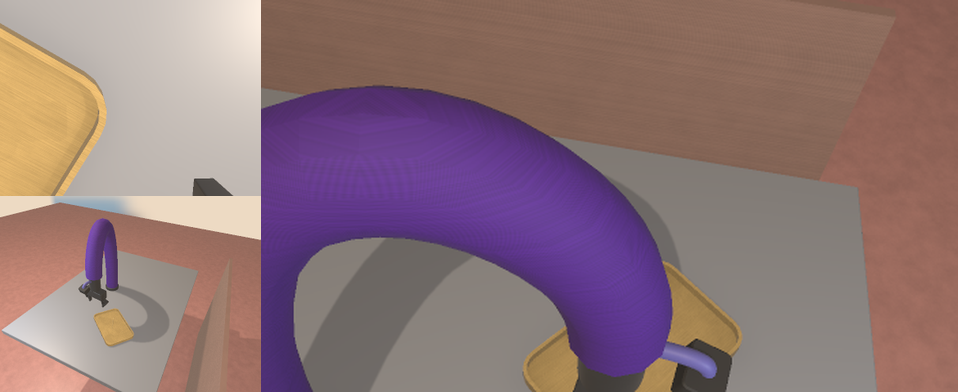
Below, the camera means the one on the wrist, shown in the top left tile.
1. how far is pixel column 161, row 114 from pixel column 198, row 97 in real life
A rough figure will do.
24 mm.
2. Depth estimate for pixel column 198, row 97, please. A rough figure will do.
235 mm.
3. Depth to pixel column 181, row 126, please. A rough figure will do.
239 mm.
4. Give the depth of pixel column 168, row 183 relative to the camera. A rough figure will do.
247 mm.
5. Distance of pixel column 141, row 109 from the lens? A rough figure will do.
233 mm.
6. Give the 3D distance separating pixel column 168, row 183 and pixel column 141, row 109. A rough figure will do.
54 mm.
